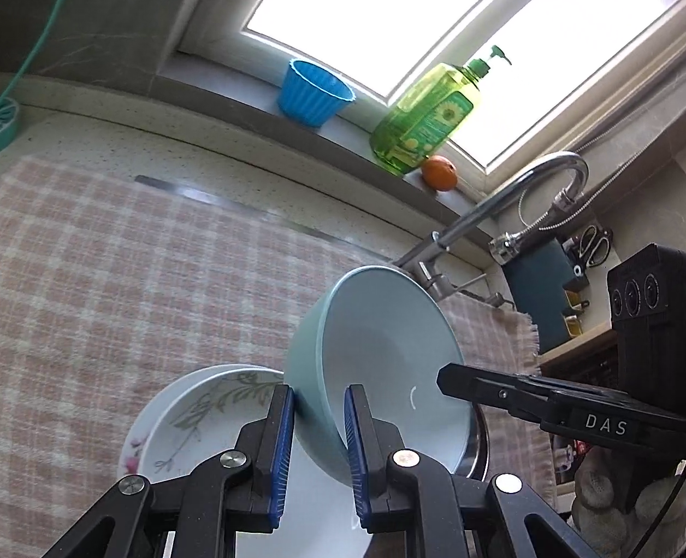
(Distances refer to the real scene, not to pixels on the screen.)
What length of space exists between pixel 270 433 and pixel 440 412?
118 mm

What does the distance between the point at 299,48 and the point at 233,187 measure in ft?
0.932

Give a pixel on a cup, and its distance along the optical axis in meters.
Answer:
[315, 92], 0.413 meters

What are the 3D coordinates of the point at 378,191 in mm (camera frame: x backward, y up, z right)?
(-567, 153, 63)

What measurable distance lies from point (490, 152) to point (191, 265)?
0.754m

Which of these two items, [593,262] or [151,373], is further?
[593,262]

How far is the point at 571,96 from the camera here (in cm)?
59.0

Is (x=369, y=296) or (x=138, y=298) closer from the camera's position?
(x=369, y=296)

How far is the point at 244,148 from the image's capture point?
1.488ft

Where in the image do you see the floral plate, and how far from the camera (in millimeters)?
[195, 426], 196 millimeters

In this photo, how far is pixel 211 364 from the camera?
0.851 feet

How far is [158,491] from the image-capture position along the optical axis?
62 mm

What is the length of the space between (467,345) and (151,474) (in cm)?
48.6

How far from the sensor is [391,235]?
2.004 ft

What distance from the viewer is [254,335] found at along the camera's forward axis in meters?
0.300

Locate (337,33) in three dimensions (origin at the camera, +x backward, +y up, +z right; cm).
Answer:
(-46.1, 41.9, -0.1)

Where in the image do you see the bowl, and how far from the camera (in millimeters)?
(381, 360), 177 millimeters

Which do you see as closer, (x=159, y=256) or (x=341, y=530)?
(x=341, y=530)

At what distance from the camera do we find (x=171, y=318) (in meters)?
0.258

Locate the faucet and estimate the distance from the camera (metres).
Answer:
(484, 210), 0.419 metres

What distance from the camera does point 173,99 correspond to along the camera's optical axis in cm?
37.4
